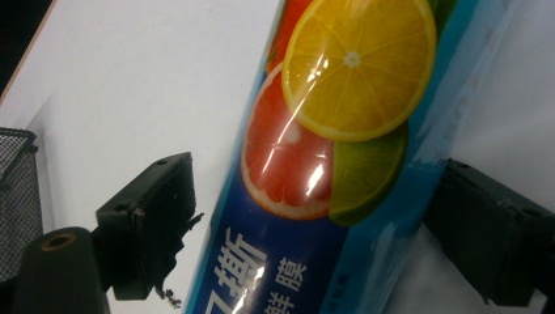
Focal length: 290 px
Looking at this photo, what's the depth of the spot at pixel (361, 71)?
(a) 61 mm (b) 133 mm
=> a
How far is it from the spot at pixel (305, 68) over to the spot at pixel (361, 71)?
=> 13 mm
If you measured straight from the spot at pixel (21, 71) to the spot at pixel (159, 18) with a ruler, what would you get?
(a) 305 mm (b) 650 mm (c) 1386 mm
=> a
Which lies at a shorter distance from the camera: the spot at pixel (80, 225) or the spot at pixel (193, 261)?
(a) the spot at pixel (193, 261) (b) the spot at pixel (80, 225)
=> a
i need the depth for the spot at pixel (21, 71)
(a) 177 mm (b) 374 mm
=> b
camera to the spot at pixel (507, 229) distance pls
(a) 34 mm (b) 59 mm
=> b
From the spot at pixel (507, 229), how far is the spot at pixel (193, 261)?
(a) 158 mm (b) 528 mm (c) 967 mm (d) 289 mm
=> a
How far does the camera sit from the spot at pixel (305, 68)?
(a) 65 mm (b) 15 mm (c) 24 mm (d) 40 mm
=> a
